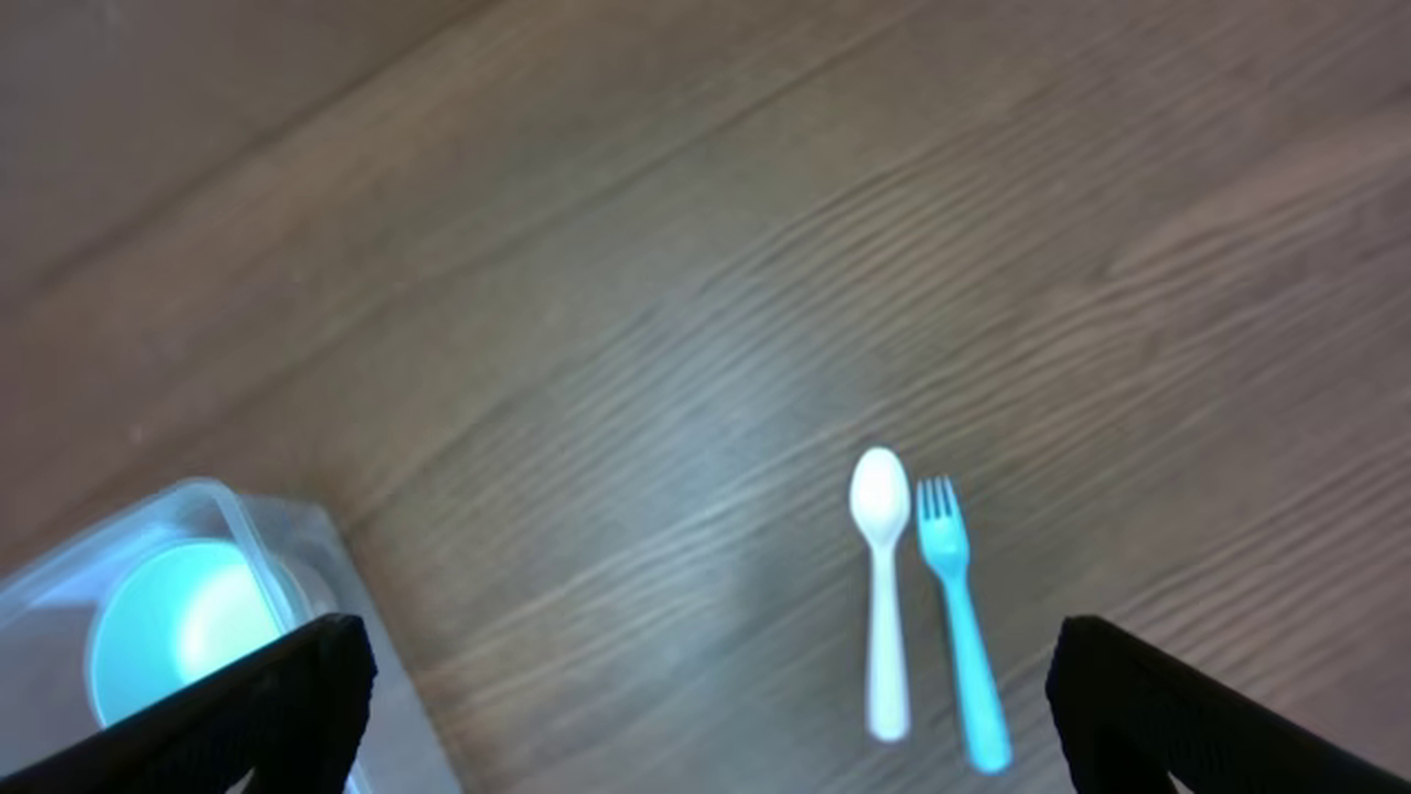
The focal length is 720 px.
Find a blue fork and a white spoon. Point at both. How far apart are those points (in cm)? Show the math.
Blue fork: at (938, 508), depth ≈ 40.6 cm
White spoon: at (878, 497), depth ≈ 40.5 cm
Gap across the image ≈ 3.5 cm
Depth gap = 40.6 - 40.5 = 0.1 cm
Straight-line distance = sqrt(gap across the image^2 + depth gap^2) = sqrt(3.5^2 + 0.1^2) = 3.5 cm
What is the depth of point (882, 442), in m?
0.422
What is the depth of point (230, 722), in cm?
6.9
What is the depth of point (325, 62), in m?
0.502
